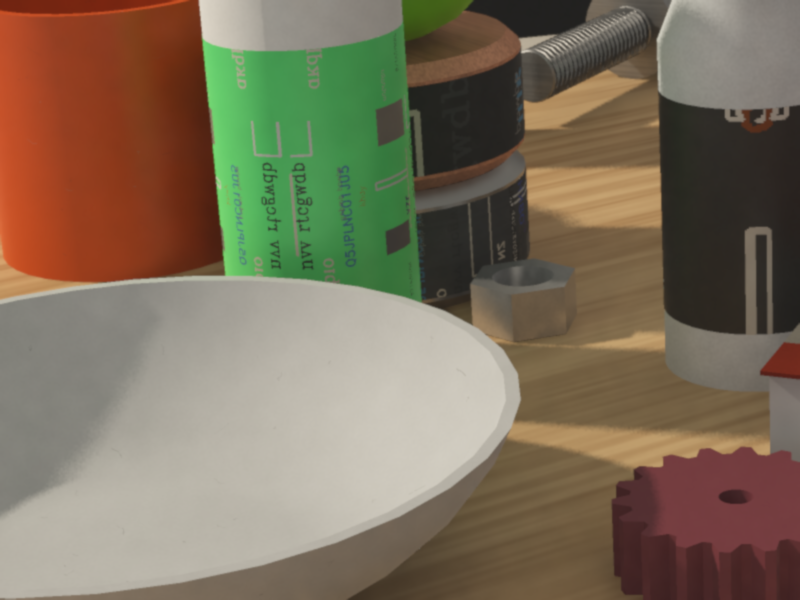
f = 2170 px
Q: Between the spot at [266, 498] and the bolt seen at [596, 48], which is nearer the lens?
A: The spot at [266, 498]
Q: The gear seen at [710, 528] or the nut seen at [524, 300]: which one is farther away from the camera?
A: The nut
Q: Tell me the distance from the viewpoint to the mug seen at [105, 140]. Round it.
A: ~63 centimeters
